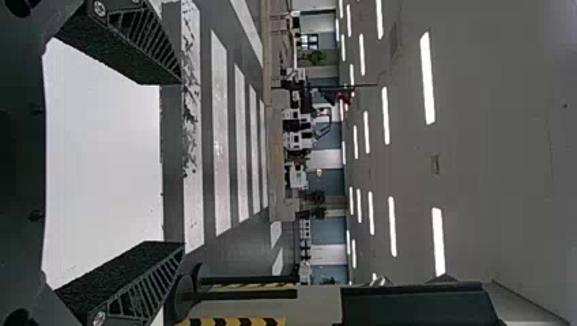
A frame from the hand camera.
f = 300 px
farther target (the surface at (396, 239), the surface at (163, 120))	surface at (396, 239)
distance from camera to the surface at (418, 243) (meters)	4.75
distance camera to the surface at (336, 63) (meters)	13.14
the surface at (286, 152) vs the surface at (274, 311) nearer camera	surface at (274, 311)
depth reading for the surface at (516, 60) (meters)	2.32
